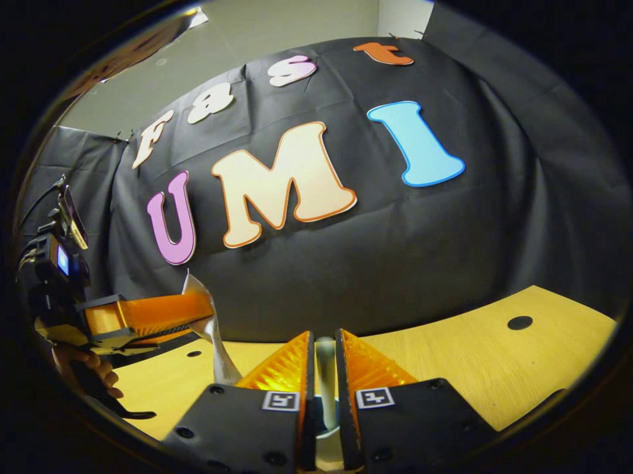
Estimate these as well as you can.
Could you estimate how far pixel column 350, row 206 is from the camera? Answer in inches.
19.6
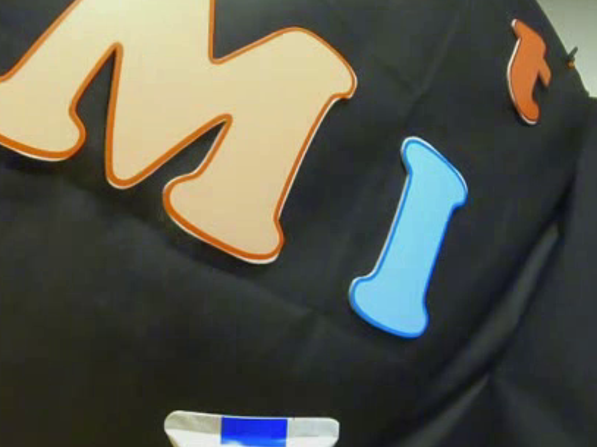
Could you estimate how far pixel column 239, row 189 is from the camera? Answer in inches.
19.2
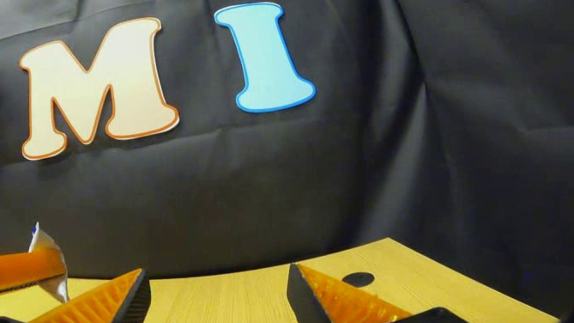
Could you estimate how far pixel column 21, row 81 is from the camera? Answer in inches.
15.7
